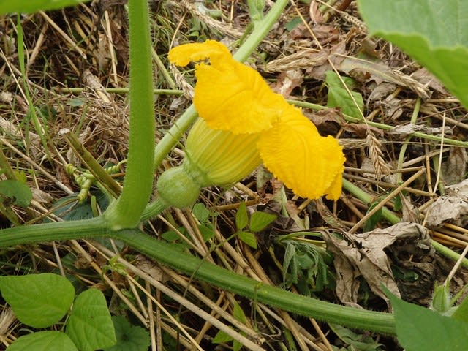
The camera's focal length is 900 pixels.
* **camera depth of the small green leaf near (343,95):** 82.6 cm
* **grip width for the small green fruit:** 2.9 cm
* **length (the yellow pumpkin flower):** 13.7 cm
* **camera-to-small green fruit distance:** 59.9 cm
